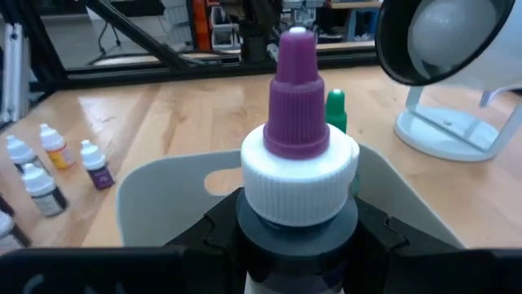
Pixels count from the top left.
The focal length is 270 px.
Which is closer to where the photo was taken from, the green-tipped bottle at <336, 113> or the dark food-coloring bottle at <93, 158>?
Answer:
The green-tipped bottle
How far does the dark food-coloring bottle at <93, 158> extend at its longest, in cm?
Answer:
4.7 centimetres
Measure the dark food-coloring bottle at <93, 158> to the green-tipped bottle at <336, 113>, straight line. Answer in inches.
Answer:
8.6 inches
